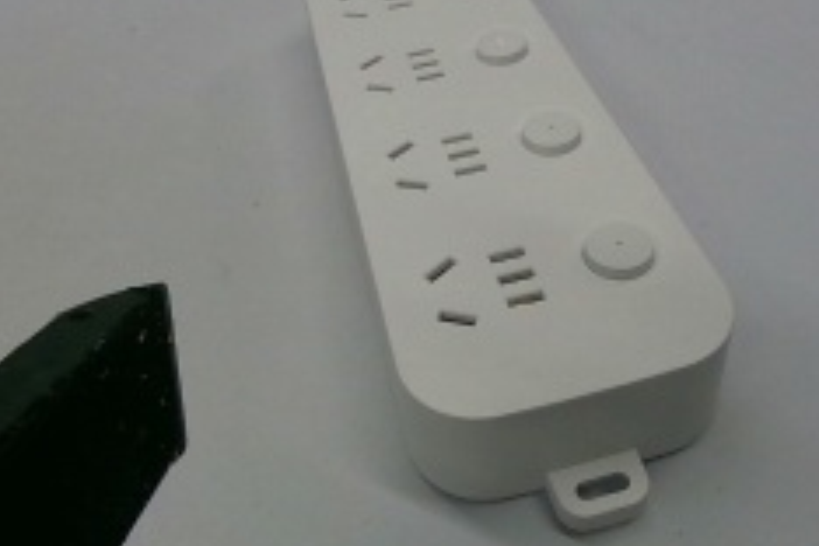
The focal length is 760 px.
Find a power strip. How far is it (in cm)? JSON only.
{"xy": [554, 302], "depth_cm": 15.2}
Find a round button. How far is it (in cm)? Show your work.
Position in the image: (617, 246)
Edge pixels: (582, 250), (652, 250)
Size in pixels = 652 - 582 = 70 px
Actual size: about 1.4 cm
Depth = focal length * actual size / size in pixels = 760 * 1.4 / 70 = 15.2 cm
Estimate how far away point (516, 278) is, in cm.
15.7
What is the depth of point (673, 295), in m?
0.15
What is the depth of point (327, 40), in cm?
22.8
